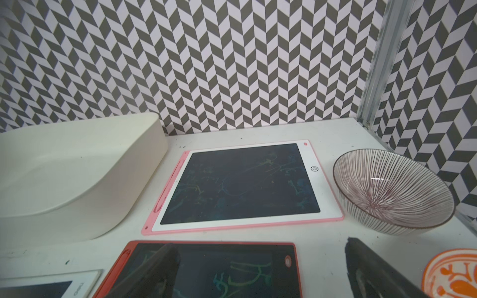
Report fingertip-to-red-framed tablet at (219, 270) range.
Answer:
125 millimeters
